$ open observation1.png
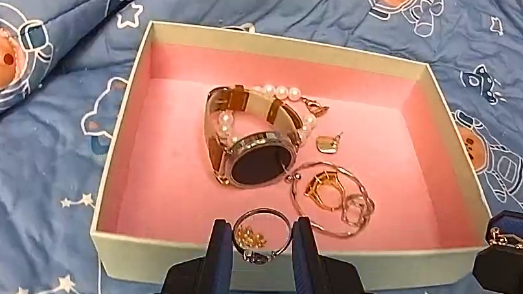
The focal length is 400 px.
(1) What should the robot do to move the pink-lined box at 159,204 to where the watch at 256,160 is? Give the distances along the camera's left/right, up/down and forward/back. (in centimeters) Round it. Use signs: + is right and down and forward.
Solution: (+5, -2, +0)
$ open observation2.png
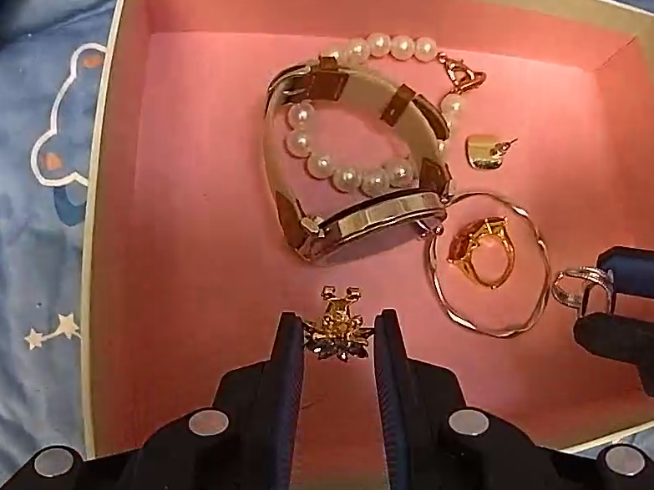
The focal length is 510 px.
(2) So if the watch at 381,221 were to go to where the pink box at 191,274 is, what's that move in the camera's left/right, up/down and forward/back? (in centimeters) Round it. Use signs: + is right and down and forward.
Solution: (-6, +2, +2)
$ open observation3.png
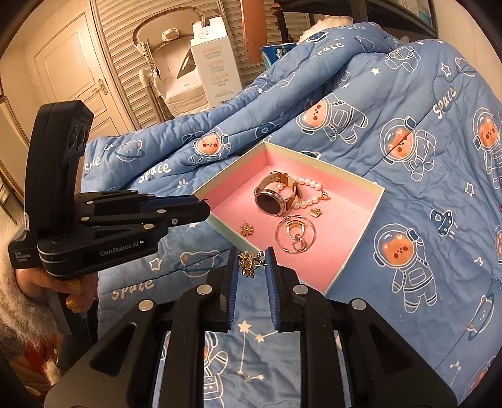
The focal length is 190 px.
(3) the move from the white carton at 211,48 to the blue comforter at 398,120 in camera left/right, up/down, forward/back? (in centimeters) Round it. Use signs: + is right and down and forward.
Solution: (+33, +31, -21)
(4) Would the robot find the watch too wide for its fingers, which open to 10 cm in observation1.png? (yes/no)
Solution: no
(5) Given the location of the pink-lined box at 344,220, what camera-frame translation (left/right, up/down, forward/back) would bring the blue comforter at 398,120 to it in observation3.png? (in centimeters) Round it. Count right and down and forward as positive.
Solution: (-10, +14, +2)
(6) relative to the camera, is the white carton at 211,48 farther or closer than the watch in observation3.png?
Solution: farther
